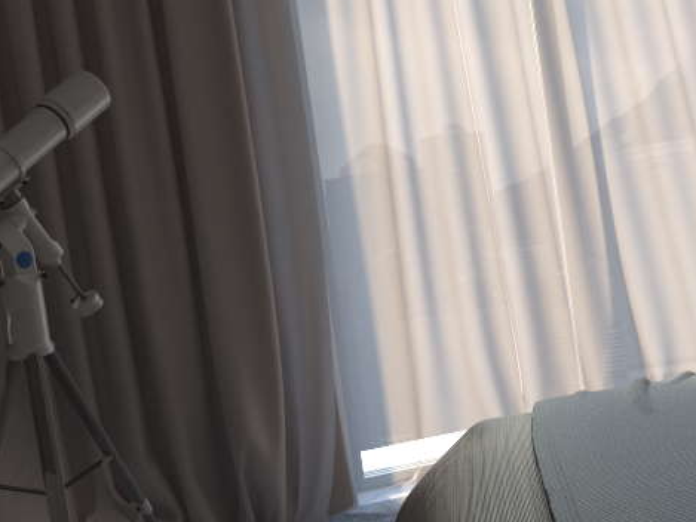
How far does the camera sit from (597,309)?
4168mm

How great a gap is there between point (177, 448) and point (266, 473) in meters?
0.25

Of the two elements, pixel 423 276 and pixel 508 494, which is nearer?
pixel 508 494

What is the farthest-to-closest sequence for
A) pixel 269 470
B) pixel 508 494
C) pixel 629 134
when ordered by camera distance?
pixel 629 134 > pixel 269 470 > pixel 508 494

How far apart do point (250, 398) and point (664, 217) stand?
141 centimetres

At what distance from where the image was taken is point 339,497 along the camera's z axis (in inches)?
165

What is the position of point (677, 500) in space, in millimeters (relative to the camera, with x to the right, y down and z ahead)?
(443, 327, 1757)

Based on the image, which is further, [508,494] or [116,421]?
[116,421]

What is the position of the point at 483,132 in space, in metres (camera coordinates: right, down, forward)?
(0.42, -0.40, 4.11)

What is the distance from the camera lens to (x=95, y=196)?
3.84m

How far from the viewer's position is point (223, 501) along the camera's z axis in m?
3.95

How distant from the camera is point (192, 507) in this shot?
387cm

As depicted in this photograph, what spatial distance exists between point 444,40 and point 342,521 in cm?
148

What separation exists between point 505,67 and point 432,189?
439 mm

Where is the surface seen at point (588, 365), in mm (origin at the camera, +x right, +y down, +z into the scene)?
(774, 344, 4221)

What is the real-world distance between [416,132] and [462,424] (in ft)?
3.03

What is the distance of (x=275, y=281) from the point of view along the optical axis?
400cm

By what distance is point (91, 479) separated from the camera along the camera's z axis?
397 cm

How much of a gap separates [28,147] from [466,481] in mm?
1541

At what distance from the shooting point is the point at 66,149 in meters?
3.92

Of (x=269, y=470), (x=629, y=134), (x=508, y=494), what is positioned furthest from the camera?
(x=629, y=134)

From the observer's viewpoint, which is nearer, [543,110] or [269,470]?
[269,470]

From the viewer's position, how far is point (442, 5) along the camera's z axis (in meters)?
3.96
